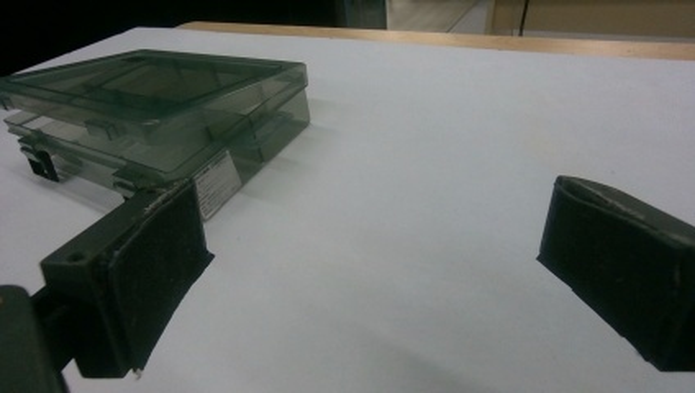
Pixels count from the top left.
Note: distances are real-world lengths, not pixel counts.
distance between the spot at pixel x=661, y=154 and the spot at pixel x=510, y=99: 0.106 m
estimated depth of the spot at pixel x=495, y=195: 0.204 m
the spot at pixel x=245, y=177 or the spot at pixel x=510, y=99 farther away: the spot at pixel x=510, y=99
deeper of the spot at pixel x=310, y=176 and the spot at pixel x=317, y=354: the spot at pixel x=310, y=176
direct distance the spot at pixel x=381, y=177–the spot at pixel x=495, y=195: 0.069 m
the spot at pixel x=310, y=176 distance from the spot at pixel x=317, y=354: 0.123 m
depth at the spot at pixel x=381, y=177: 0.230 m
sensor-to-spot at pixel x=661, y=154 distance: 0.211 m
